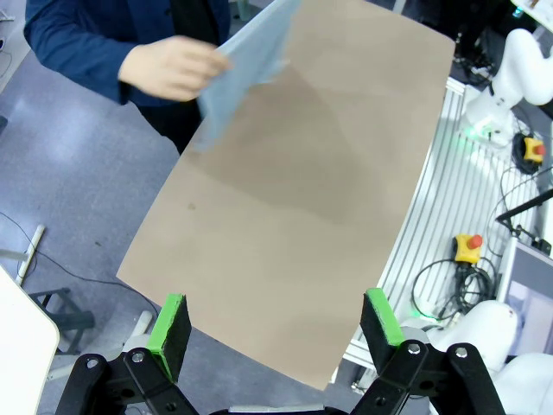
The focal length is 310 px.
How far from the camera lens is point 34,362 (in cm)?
69.2

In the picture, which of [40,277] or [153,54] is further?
[40,277]

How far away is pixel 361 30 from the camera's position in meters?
0.897

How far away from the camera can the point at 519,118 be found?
3.425ft

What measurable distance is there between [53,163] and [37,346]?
160.4cm

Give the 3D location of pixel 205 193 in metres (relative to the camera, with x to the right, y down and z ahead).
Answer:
(-0.179, -0.051, 0.784)

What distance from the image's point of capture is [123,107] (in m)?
1.889

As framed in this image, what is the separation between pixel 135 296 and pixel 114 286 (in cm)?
15.1

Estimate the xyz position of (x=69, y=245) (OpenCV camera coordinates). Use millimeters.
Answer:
(-1305, 206, 1685)

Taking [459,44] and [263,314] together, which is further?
[459,44]

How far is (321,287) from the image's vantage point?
71.9 cm

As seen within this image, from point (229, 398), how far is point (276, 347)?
3.465 feet

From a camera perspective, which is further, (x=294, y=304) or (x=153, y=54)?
(x=294, y=304)

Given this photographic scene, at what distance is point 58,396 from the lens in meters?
1.453

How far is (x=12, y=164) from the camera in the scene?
1862 millimetres

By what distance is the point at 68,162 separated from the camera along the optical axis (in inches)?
71.68

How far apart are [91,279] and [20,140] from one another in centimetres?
142.8

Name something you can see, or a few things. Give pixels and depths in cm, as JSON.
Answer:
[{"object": "yellow emergency-stop box", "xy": [468, 248], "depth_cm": 79.1}]
